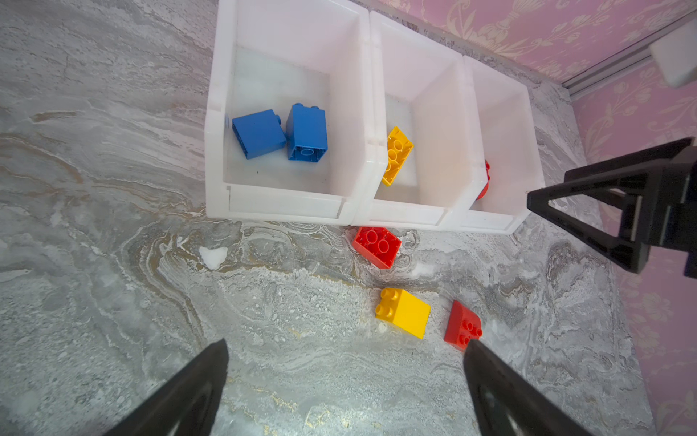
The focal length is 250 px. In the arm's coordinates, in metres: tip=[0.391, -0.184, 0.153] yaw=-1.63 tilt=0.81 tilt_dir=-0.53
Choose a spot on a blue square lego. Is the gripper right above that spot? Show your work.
Blue square lego: pixel (306, 124)
Where the gripper would land: (275, 311)
Offset right in the image: about 0.012 m
Offset up in the image: about 0.155 m
Image right, in the arm's axes = (cos(yaw), sin(yaw)) = (cos(-1.63), sin(-1.63)) = (-0.059, -0.998)
Image up, in the arm's axes = (-sin(yaw), cos(yaw)) = (0.998, -0.059)
Move = offset right * image right + offset up * image up = 0.012 * (-0.059, -0.998) + 0.155 * (0.998, -0.059) = (0.154, -0.021) m
Target = tip + move = (0.391, -0.184) + (0.154, -0.021) = (0.545, -0.205) m
Length of the move = sqrt(0.154^2 + (-0.021)^2) = 0.155 m
Lined up (within 0.02 m)? 0.155 >= 0.02, so no
